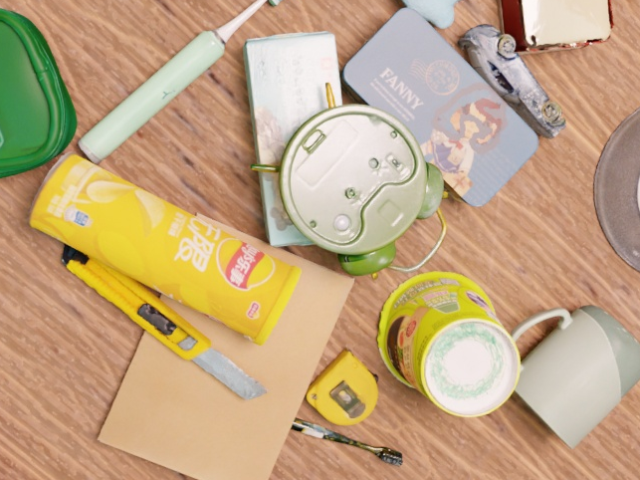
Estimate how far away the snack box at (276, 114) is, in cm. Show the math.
Opposite edges: (284, 34), (310, 245)
Real size parallel to the image plane ≈ 17.9 cm
Size in the image = √((310 - 284)² + (245 - 34)²) = 213 px
Focal length ≈ 910 px
Depth = focal length × real size / size in the image = 910 × 17.9 / 213 = 76.5 cm
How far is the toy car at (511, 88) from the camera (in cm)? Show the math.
Opposite edges: (470, 28), (562, 129)
Real size parallel to the image plane ≈ 11.9 cm
Size in the image = √((562 - 470)² + (129 - 28)²) = 137 px
Depth = focal length × real size / size in the image = 910 × 11.9 / 137 = 79.0 cm
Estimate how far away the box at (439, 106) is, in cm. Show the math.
Opposite edges: (371, 38), (513, 175)
Real size parallel to the image plane ≈ 16.9 cm
Size in the image = √((513 - 371)² + (175 - 38)²) = 197 px
Depth = focal length × real size / size in the image = 910 × 16.9 / 197 = 78.1 cm
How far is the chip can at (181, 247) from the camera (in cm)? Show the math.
Opposite edges: (42, 184), (284, 308)
Real size parallel to the image plane ≈ 22.2 cm
Size in the image = √((284 - 42)² + (308 - 184)²) = 272 px
Depth = focal length × real size / size in the image = 910 × 22.2 / 272 = 74.3 cm
